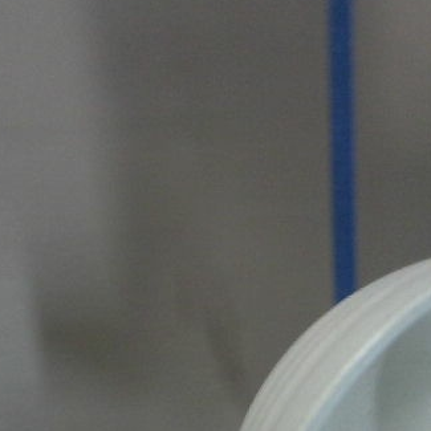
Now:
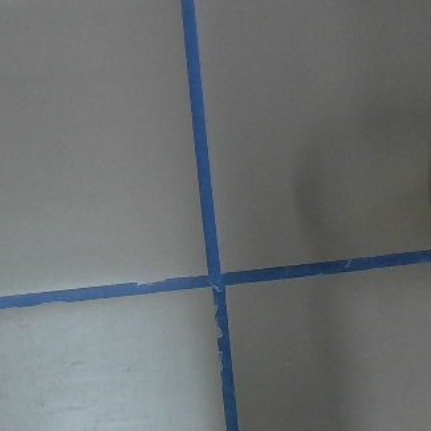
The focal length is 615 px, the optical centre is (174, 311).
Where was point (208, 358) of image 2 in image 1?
out of view
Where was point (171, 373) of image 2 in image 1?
out of view
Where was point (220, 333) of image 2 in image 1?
out of view
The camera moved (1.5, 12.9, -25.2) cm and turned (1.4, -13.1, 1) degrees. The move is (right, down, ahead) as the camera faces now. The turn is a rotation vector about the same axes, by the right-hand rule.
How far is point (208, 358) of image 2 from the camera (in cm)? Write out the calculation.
Same point in image 1: out of view, so can't triangulate
Estimated depth ~ 49.7 cm
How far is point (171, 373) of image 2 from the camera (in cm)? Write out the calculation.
Same point in image 1: out of view, so can't triangulate
Estimated depth ~ 49.9 cm
